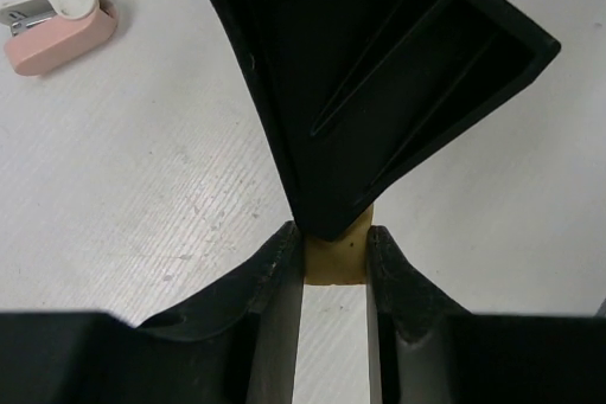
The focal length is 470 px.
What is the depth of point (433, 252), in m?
0.269
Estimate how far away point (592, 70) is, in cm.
27.4
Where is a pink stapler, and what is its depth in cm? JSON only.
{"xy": [59, 19], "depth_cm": 26.1}
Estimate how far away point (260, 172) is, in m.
0.275
